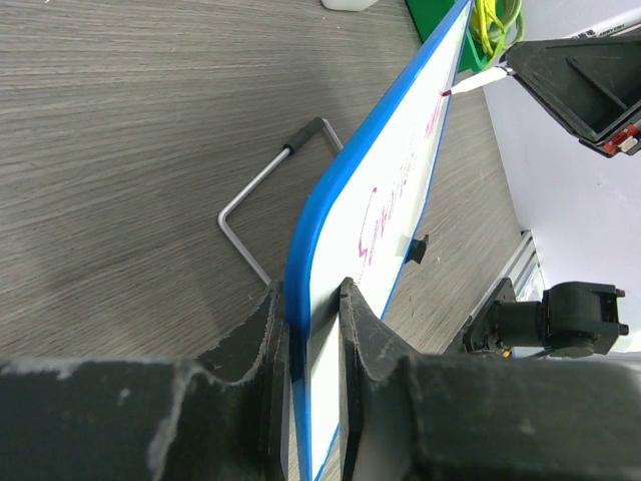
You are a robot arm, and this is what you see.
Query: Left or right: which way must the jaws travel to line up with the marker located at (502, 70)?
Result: Right.
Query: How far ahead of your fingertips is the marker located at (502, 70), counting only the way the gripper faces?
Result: 17.7 centimeters.
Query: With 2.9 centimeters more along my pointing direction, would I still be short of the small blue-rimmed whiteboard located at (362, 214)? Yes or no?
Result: No.
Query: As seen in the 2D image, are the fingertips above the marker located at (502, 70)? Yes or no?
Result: No.
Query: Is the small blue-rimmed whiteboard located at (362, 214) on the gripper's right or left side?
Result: Right.
